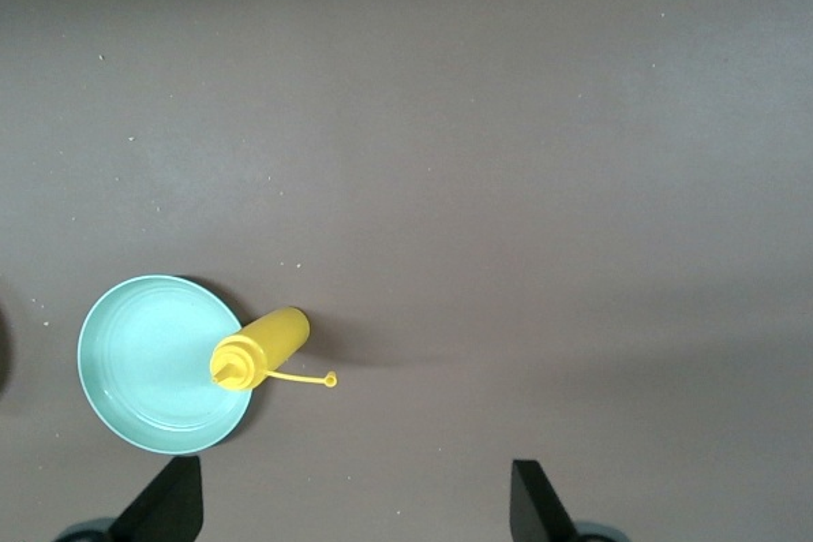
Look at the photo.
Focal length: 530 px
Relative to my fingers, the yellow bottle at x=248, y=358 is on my left.
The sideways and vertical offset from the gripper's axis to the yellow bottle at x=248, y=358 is 10.5 centimetres left and 3.3 centimetres down.
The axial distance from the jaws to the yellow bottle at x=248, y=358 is 25.7 centimetres.
